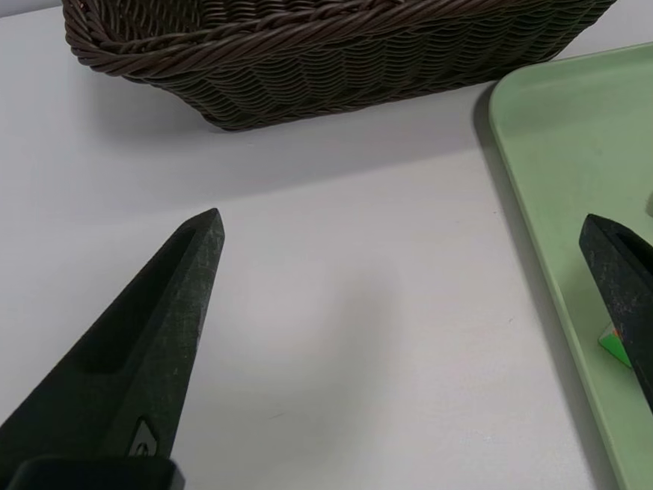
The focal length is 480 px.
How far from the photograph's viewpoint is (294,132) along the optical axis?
312 millimetres

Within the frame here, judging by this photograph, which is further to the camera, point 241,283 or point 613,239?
point 241,283

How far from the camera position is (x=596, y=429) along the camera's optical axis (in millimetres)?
212

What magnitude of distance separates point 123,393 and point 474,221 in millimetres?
226

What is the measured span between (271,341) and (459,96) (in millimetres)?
190

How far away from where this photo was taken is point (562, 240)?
9.81 inches

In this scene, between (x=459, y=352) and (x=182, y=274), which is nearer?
(x=182, y=274)

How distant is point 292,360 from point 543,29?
21.9 centimetres

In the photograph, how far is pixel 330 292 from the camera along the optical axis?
0.26 metres

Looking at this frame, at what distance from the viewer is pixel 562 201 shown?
258 millimetres

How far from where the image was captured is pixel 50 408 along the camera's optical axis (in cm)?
7.0

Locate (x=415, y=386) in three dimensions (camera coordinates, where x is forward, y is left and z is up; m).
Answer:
(0.234, -0.044, -0.069)

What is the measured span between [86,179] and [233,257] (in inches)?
4.74

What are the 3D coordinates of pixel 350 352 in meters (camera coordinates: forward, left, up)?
(0.246, -0.013, -0.055)

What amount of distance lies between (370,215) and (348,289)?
0.05 m

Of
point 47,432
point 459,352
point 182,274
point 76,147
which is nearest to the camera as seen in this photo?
point 47,432

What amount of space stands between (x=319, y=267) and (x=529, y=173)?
0.13 meters

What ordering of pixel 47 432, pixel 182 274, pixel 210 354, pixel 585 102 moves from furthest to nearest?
pixel 585 102 → pixel 210 354 → pixel 182 274 → pixel 47 432

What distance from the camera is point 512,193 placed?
269mm

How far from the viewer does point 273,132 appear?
1.033 feet

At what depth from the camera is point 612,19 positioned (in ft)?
1.03

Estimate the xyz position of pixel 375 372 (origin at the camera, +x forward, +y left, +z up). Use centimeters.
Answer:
(24.0, -2.5, -6.3)

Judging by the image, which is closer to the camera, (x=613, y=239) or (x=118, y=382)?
(x=118, y=382)
